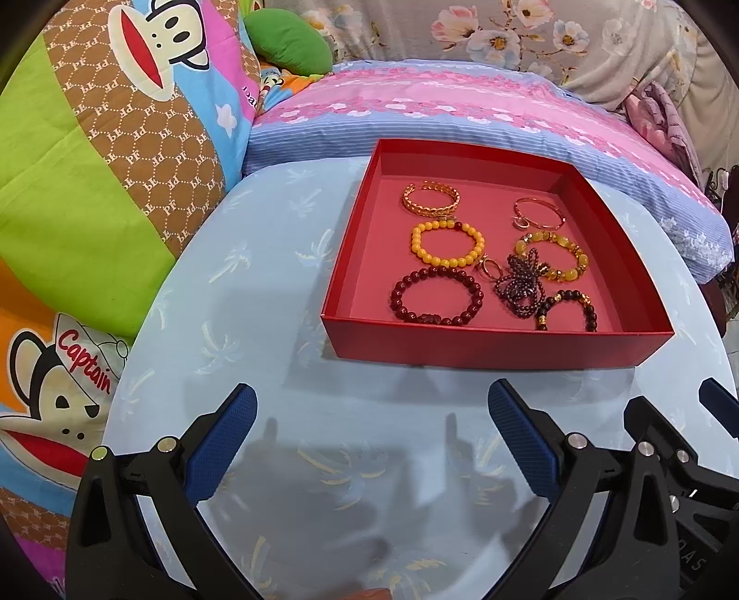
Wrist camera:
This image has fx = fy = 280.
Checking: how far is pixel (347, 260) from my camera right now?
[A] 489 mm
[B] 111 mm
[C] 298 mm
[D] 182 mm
D
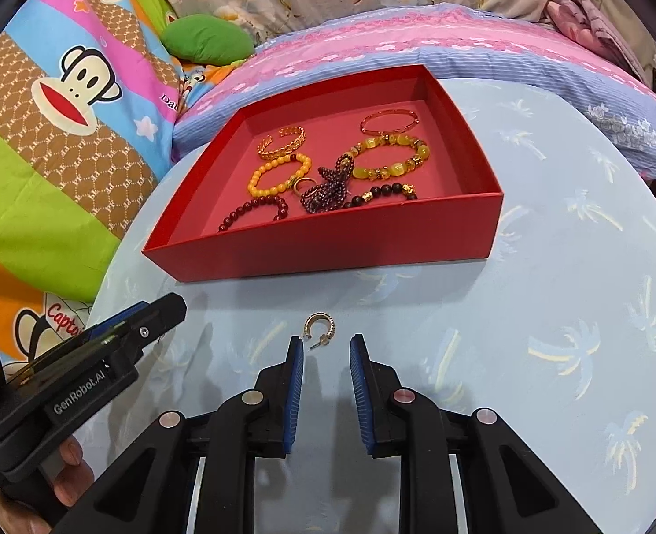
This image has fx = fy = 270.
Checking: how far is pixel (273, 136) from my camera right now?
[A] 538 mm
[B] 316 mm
B
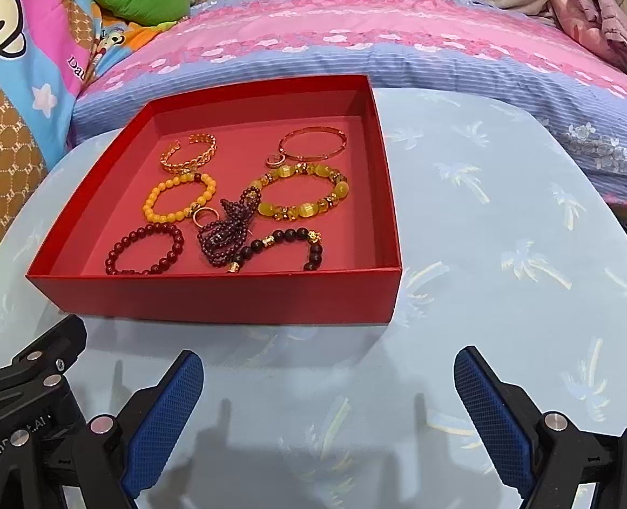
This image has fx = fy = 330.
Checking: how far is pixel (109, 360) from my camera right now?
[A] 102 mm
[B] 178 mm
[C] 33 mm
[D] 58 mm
B
